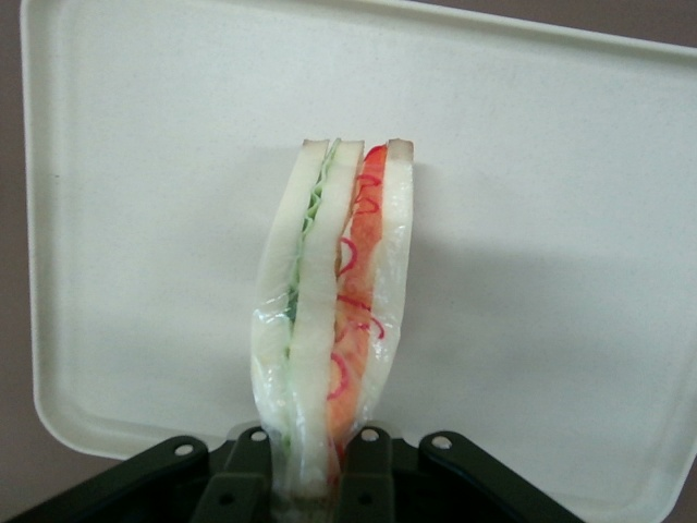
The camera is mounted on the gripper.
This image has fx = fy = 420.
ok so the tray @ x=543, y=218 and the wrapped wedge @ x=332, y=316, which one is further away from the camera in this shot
Farther: the tray

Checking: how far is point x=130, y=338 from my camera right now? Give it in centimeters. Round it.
24 centimeters, roughly.

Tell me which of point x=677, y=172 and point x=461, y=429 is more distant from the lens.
Point x=461, y=429 is the farther one.

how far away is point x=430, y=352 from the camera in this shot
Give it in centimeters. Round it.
I'd say 24 centimeters.

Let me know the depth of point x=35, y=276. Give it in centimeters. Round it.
The camera is 23 centimeters from point x=35, y=276.

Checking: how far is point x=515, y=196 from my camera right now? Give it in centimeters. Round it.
Close to 22 centimeters.

